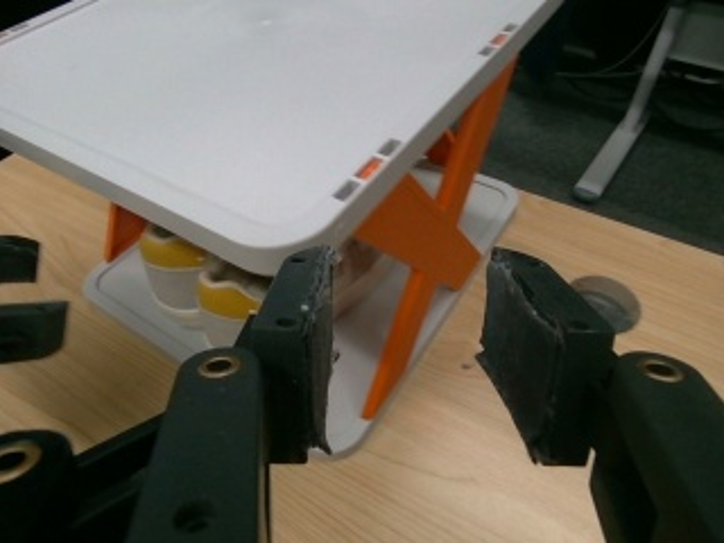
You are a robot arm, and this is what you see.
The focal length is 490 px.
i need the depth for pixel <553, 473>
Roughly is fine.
It's 26 centimeters away.
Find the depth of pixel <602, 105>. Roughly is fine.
162 centimeters from the camera.
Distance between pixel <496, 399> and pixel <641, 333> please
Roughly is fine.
The distance is about 11 centimeters.
